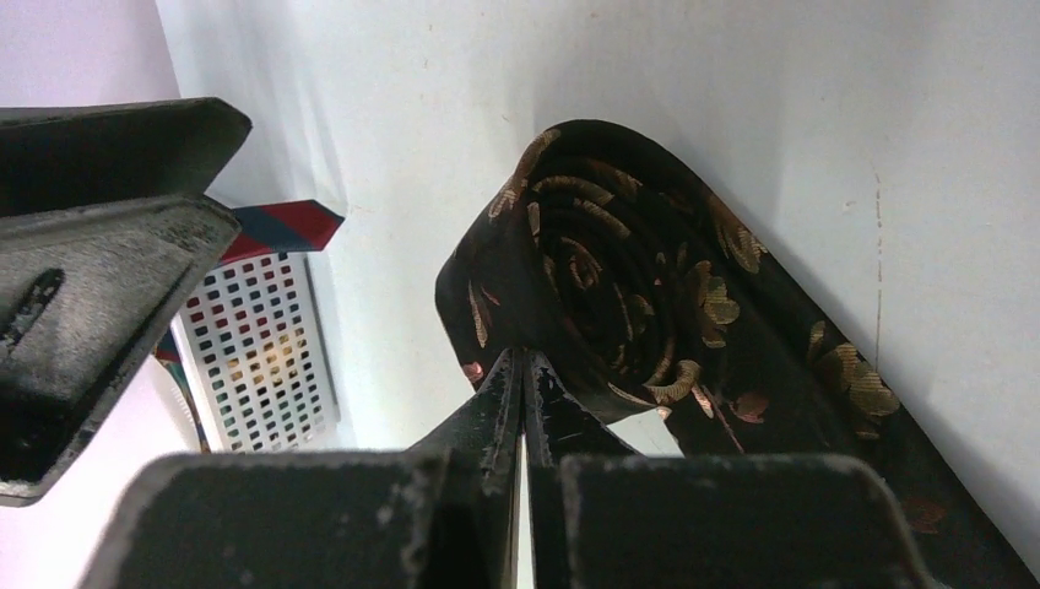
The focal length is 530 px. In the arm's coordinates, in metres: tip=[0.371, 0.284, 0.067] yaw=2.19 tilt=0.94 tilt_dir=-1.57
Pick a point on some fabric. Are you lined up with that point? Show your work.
Fabric: at (608, 270)
Spot straight below the gripper: (582, 331)
Offset right in the image ≈ -0.001 m
Offset up in the image ≈ 0.016 m
Image right, in the arm's axes = (cos(yaw), sin(yaw)) = (cos(2.19), sin(2.19)) = (-0.580, 0.814)
Image up, in the arm's axes = (-sin(yaw), cos(yaw)) = (-0.814, -0.580)
Move = offset right * image right + offset up * image up = -0.001 * (-0.580, 0.814) + 0.016 * (-0.814, -0.580) = (-0.012, -0.010) m
New position = tip + move = (0.371, 0.284) + (-0.012, -0.010) = (0.359, 0.274) m
Distance to move = sqrt((-0.012)^2 + (-0.010)^2) = 0.016 m
Lined up (within 0.02 m)? 0.016 < 0.02, so yes
